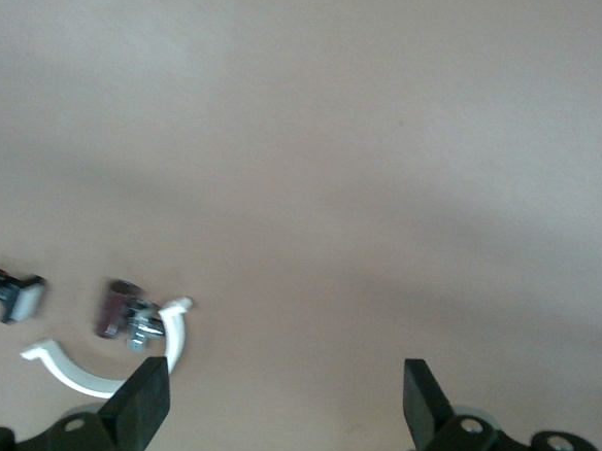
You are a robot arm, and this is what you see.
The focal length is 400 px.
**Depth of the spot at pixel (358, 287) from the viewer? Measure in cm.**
Looks like 46.2 cm.

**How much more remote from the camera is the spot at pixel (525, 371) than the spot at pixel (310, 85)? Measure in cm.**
By about 8.4 cm.

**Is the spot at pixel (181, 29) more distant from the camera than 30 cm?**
yes

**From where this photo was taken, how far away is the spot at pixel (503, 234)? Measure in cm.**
Roughly 44.6 cm from the viewpoint.

